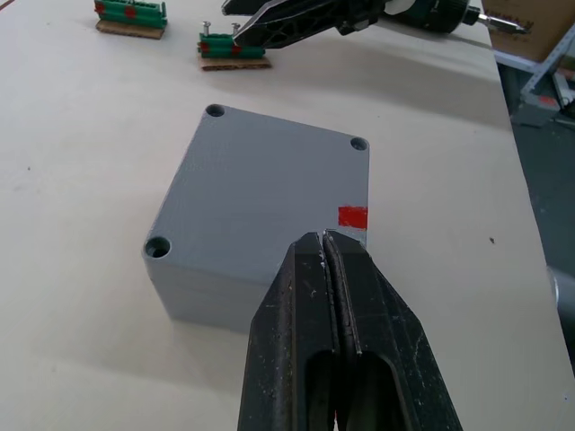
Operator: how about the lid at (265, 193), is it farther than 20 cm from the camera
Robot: No.
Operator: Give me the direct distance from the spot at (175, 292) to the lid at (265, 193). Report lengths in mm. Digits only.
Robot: 47
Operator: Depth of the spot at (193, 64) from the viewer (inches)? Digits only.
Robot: 9.8
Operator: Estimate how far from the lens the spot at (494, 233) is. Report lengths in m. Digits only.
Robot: 0.211
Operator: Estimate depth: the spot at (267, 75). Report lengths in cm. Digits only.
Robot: 25.5
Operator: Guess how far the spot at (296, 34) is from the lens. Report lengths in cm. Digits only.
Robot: 22.5
